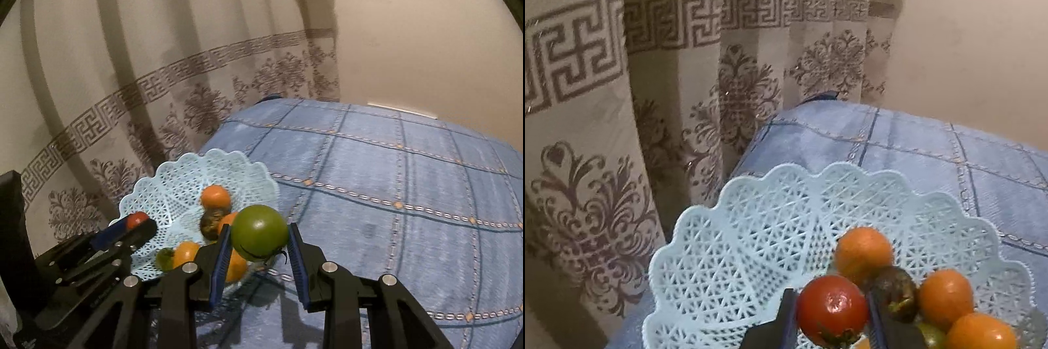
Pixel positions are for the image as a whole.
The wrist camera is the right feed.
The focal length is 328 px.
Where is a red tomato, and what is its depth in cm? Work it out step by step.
Location: (832, 311)
Opposite edges: (805, 286), (858, 338)
Size in pixels = sqrt((858 - 805)**2 + (338 - 286)**2) = 74 px
Physical size ~ 2.6 cm
Distance from the camera = focal length * physical size / size in pixels = 328 * 2.6 / 74 = 11.5 cm
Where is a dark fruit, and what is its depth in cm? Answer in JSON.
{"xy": [895, 293], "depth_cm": 18.4}
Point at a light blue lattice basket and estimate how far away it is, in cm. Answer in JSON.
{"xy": [749, 252], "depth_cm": 21.2}
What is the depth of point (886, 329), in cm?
9.4
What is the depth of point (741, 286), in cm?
20.0
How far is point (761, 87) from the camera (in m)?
0.383
